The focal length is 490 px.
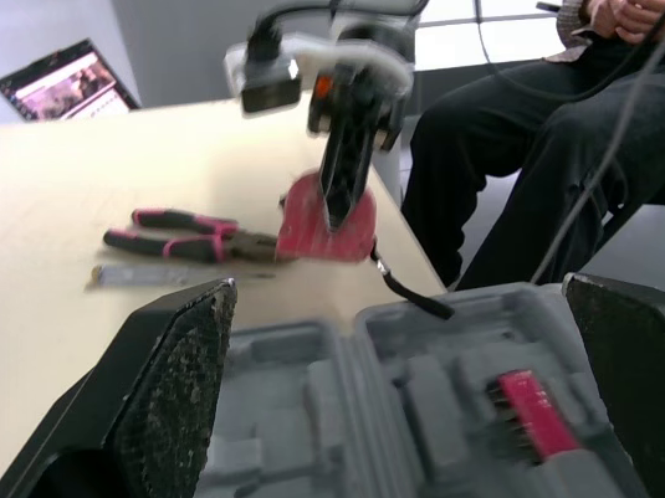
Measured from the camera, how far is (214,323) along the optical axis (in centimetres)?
9.0

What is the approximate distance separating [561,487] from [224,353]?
0.547ft

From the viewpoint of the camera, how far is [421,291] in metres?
0.312

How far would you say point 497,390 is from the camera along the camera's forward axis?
23.5 centimetres

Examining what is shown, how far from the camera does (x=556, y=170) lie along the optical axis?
73.3 cm

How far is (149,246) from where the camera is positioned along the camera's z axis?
0.372 meters

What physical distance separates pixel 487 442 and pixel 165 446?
7.31 inches

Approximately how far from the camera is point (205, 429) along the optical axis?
0.271 feet

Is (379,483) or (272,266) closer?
(379,483)

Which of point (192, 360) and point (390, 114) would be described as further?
point (390, 114)

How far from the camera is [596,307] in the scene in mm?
90

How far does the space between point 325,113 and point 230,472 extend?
0.193m

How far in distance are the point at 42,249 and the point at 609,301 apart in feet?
1.404

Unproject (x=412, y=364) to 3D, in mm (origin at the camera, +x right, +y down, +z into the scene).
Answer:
(43, 61, 257)

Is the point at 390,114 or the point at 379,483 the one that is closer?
the point at 379,483

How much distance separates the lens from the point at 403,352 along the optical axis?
0.269 m

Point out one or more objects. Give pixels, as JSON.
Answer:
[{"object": "seated person", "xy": [554, 70]}]

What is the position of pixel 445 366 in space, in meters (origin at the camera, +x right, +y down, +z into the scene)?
(0.060, 0.063, 0.256)
